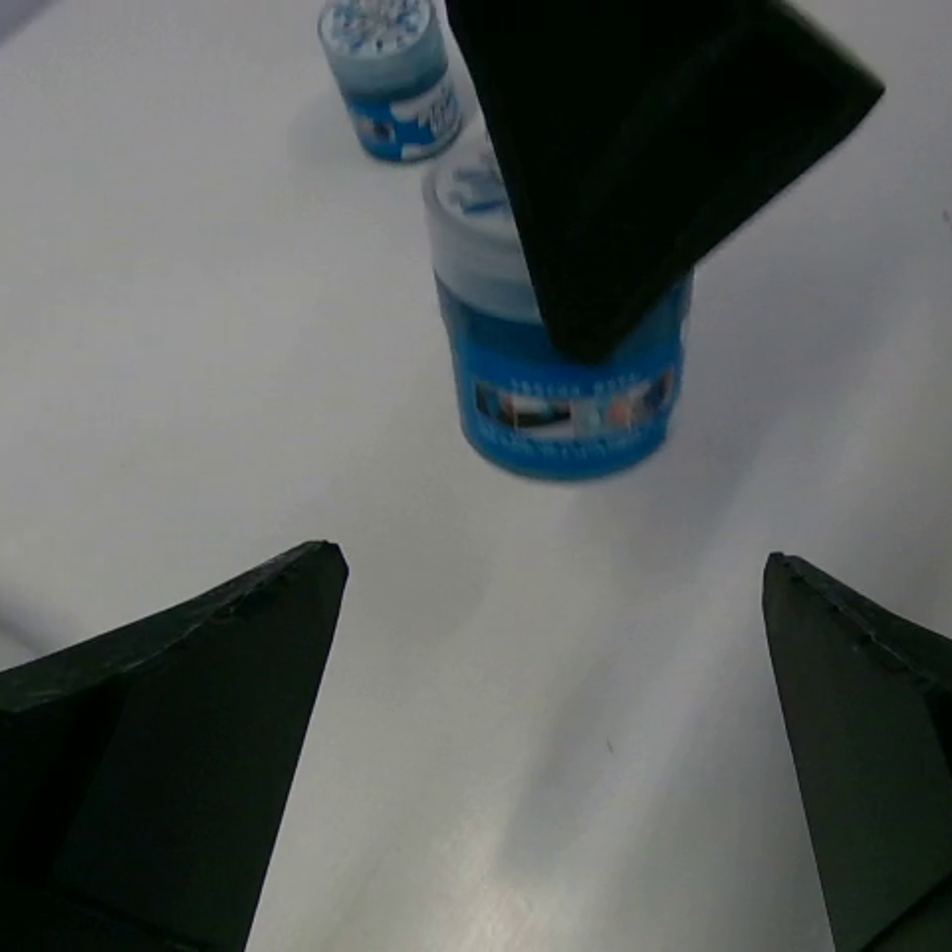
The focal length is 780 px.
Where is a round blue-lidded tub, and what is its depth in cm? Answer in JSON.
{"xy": [383, 44], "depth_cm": 39.7}
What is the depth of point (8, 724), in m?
0.067
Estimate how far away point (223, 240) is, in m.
0.436
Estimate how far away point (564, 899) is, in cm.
28.7
